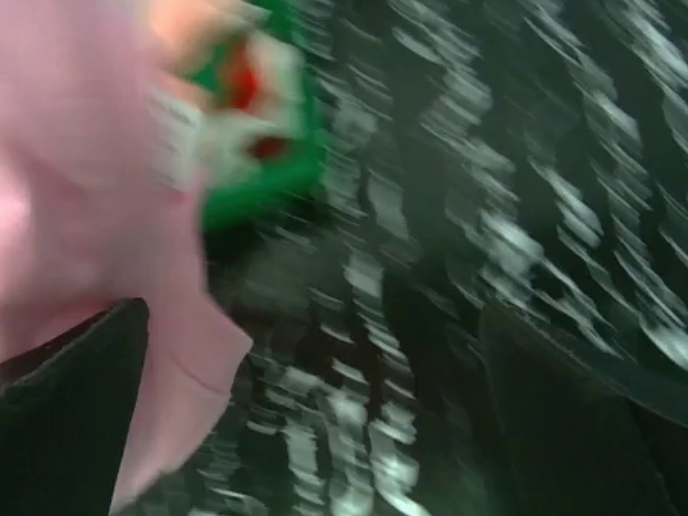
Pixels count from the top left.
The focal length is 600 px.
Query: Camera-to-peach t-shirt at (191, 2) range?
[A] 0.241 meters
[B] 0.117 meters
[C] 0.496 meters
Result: C
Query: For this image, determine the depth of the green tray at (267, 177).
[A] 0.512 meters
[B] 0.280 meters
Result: A
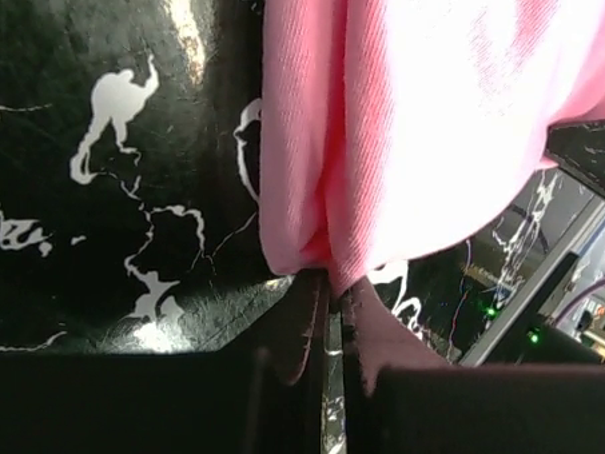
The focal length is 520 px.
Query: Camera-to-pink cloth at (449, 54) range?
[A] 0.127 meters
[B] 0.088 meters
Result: A
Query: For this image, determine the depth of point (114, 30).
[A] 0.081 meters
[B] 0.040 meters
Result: A
